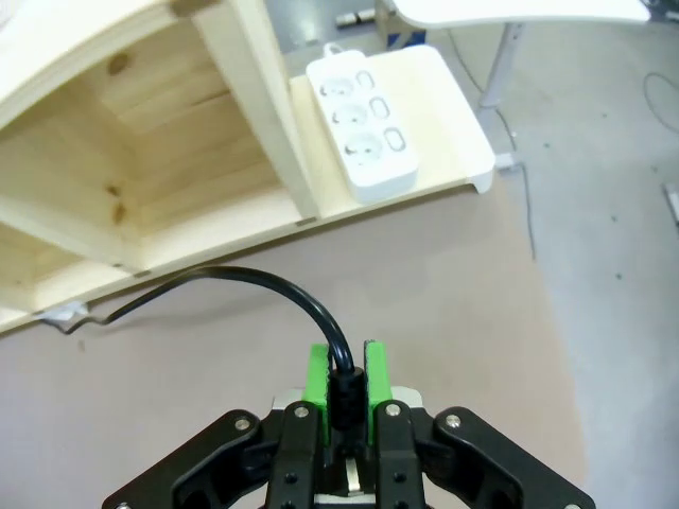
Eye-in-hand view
How much is the distance from the surface at (317,212) to the white power strip at (366,132)? Answer: 9.6 centimeters
If you stretched a string from the surface at (141,82) straight to the surface at (440,133), how long would it be? Answer: 33.3 centimeters
From the camera, how far is the white power strip at (366,132)? Answer: 37.0 centimeters
Which of the surface at (317,212) and the surface at (71,196) is the camera farther from? Answer: the surface at (317,212)
Range to the surface at (527,406)? Answer: 36.6 centimeters
Depth reading at the surface at (430,347)? Answer: 39.5 centimeters
